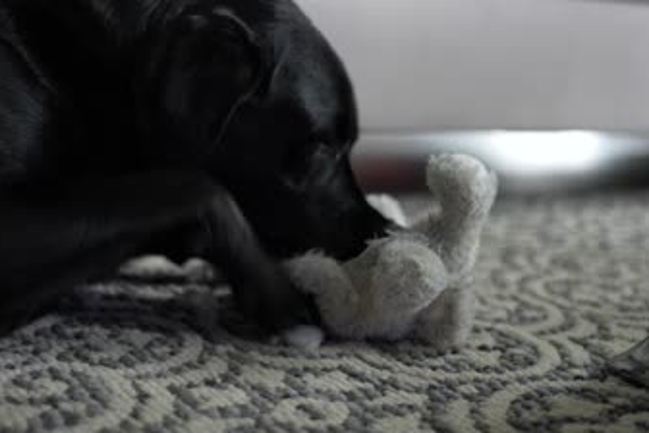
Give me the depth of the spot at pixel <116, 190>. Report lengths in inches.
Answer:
I'd say 45.5in.
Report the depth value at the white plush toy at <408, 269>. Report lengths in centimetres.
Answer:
I'd estimate 113.6cm.
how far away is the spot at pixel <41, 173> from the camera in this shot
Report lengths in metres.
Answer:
Depth: 1.165m.
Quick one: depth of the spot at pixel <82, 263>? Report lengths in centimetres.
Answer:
Depth: 114.5cm.
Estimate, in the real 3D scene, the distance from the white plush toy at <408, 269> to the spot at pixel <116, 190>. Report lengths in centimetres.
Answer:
Best guess: 21.1cm.
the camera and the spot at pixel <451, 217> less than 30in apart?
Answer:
no
